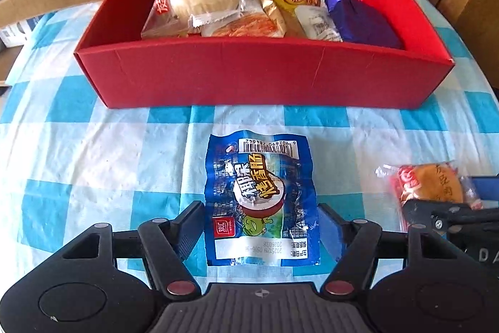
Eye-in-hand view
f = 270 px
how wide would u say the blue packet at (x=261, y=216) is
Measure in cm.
6.4 centimetres
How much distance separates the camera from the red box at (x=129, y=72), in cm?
16.7 centimetres
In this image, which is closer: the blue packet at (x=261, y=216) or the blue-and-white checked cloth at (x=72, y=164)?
the blue packet
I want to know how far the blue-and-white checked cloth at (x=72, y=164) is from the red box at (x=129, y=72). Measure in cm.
9.1 centimetres
